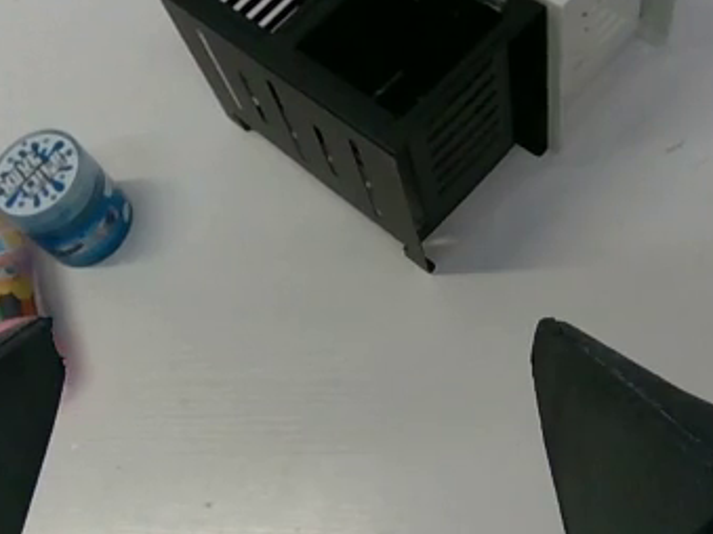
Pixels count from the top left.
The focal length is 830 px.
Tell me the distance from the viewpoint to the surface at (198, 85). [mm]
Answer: 582 millimetres
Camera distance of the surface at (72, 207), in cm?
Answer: 48.8 centimetres
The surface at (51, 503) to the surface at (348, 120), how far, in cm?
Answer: 28.2 centimetres
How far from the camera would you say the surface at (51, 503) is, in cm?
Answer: 47.4 centimetres
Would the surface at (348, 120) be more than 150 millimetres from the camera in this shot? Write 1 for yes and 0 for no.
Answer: 1
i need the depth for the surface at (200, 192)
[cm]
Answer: 54.3 centimetres
